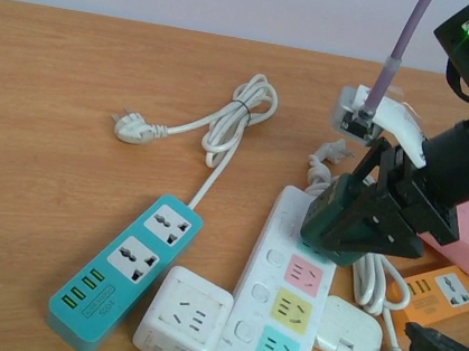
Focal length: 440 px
Query: If the frame stays fixed, which way must the picture move to put the teal power strip in the centre, right or left?
1. right
2. left
Result: 1.
Query: If you extend the line from the teal power strip through the white adapter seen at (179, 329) beyond the white adapter, does it keep heading left or right horizontally?
1. right
2. left
Result: 1.
